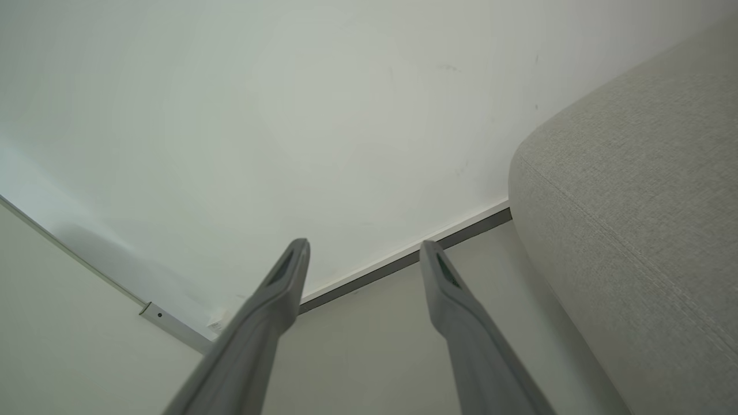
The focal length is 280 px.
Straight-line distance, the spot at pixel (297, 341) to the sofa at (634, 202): 90.2 cm.
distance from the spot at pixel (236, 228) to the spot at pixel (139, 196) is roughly 26.8 cm
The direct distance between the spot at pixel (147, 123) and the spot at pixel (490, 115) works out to 78.5 cm.
